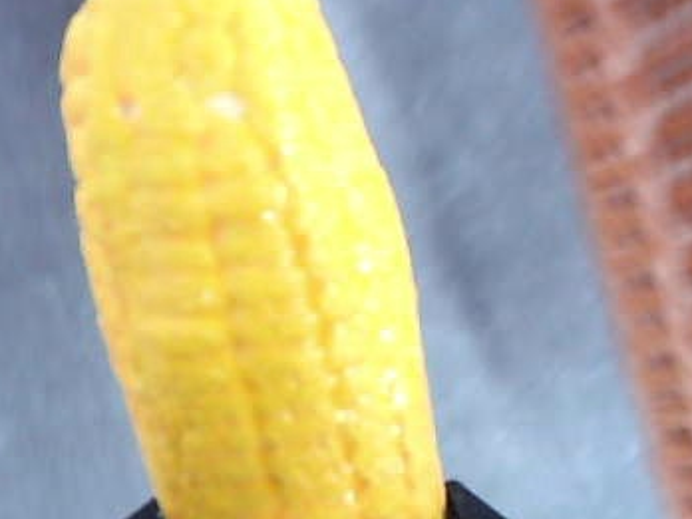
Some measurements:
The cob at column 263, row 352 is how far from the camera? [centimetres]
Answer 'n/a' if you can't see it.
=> 15.0cm
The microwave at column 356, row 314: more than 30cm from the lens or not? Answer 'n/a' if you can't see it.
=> n/a
